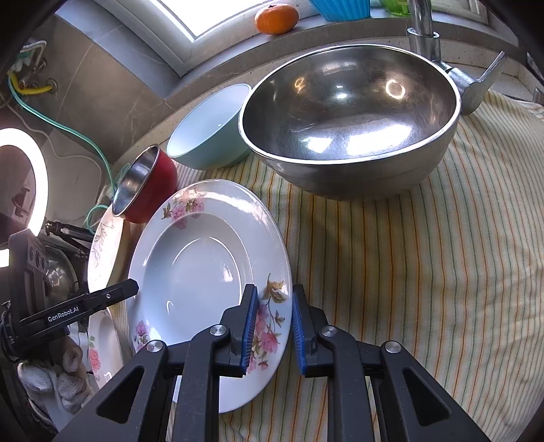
direct distance the striped cloth @ (424, 272)–the surface at (114, 270) (centimeters)	34.5
big steel bowl pixel	(350, 112)
measured depth of the surface at (123, 196) (centimeters)	24.8
